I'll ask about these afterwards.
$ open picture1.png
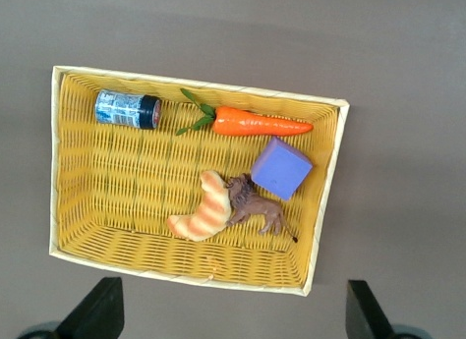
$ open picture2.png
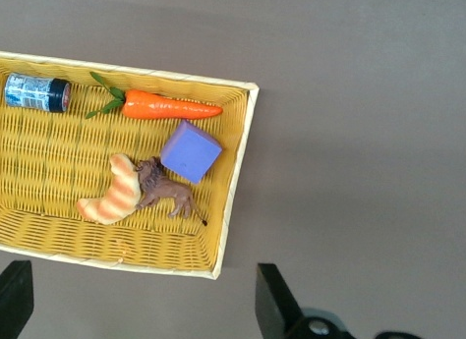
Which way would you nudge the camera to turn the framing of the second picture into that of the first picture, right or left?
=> left
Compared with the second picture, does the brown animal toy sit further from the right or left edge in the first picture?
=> left
